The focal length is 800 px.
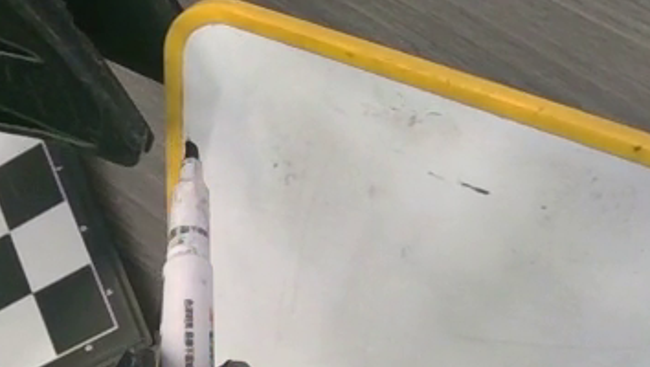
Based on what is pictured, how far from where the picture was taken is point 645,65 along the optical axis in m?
0.380

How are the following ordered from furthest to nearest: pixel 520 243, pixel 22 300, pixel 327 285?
pixel 22 300, pixel 327 285, pixel 520 243

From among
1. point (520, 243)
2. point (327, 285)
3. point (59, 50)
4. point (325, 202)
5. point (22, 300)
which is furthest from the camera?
point (22, 300)

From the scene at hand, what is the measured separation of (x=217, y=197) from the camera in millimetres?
256

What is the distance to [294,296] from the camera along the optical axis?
26.8 centimetres

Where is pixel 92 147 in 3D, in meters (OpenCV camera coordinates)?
(-0.064, -0.010, 0.214)

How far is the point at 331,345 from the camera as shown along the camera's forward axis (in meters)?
0.276

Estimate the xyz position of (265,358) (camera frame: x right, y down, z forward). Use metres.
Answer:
(-0.023, 0.066, 0.297)

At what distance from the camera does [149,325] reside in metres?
0.387

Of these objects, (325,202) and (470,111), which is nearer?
(470,111)

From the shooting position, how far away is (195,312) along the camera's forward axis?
0.141 metres

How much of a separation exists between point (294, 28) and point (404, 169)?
4.7cm

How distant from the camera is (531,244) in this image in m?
0.216

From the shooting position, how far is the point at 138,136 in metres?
0.212

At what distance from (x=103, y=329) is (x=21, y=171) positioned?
0.096 meters

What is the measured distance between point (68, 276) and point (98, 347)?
0.039 m

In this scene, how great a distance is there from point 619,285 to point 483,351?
49mm

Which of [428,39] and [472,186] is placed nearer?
[472,186]

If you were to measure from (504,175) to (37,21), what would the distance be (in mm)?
121

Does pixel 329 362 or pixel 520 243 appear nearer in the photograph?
pixel 520 243

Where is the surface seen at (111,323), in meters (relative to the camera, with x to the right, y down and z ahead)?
(-0.104, 0.068, 0.373)

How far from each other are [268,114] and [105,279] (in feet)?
0.613

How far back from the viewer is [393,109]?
0.210 metres
